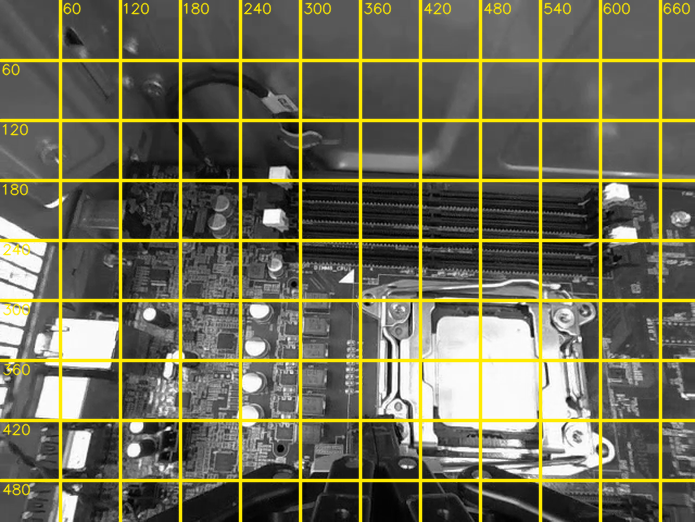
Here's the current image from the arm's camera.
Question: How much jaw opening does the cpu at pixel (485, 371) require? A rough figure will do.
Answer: Looks like 44 mm.

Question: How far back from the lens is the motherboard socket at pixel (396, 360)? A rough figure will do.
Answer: Close to 173 mm.

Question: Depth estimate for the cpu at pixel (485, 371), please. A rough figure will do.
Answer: I'd estimate 169 mm.

